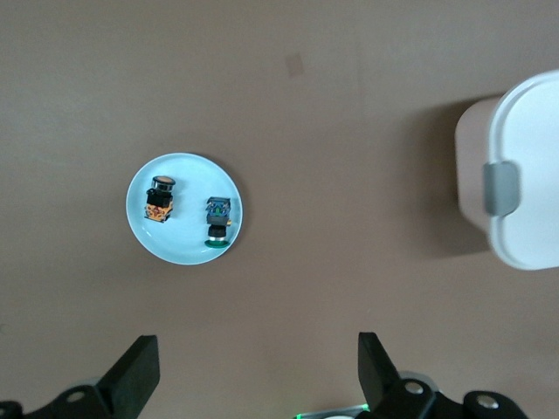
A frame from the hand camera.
What does the glossy light-blue round plate measure across?

186 millimetres

I want to know how far the glossy light-blue round plate is from the camera.

568 millimetres

